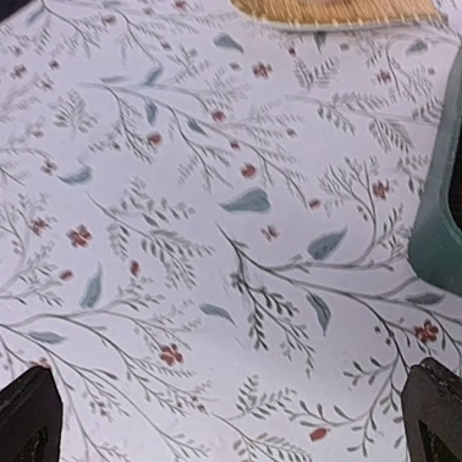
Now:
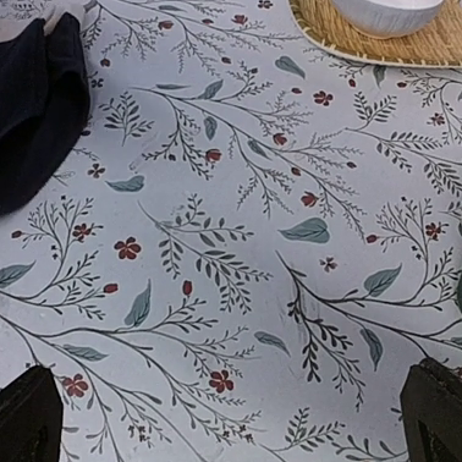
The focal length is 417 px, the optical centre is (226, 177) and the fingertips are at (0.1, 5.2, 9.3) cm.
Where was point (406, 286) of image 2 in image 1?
[353, 248]
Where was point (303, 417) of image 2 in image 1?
[253, 385]
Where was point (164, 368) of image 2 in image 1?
[118, 346]
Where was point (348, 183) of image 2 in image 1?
[289, 151]
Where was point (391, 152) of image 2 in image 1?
[333, 115]
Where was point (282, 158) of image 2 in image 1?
[222, 134]
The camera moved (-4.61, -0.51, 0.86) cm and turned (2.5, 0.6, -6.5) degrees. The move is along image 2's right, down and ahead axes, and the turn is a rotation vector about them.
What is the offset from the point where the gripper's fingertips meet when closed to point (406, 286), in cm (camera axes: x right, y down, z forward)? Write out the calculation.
Match in image 1: (353, 248)
Lens distortion: too large to triangulate
Estimated depth ~ 25.6 cm
Right of the camera ~ 12.1 cm
Down from the camera ~ 7.3 cm
From the fingertips = (right, down, depth) - fingertips = (12.1, 7.3, 25.6) - (0.1, 5.2, 9.3) = (12.0, 2.1, 16.3) cm
Between the fingers? no
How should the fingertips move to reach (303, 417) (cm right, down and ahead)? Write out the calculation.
Match in image 1: (253, 385)
Lens distortion: too large to triangulate
Estimated depth ~ 21.3 cm
Right of the camera ~ 4.5 cm
Down from the camera ~ 14.0 cm
From the fingertips = (right, down, depth) - fingertips = (4.5, 14.0, 21.3) - (0.1, 5.2, 9.3) = (4.4, 8.8, 12.0) cm
Between the fingers? no
